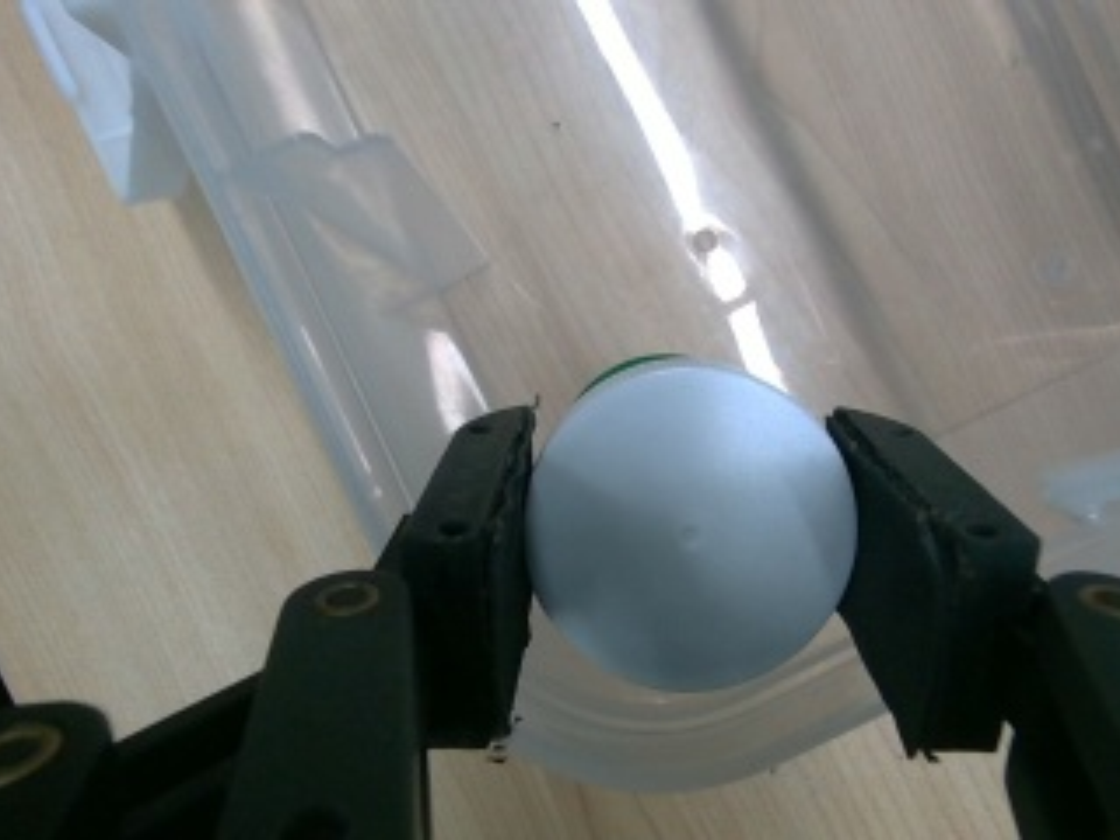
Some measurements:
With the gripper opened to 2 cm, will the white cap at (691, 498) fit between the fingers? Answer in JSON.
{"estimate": false}
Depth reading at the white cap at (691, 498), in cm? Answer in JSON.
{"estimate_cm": 8.6}
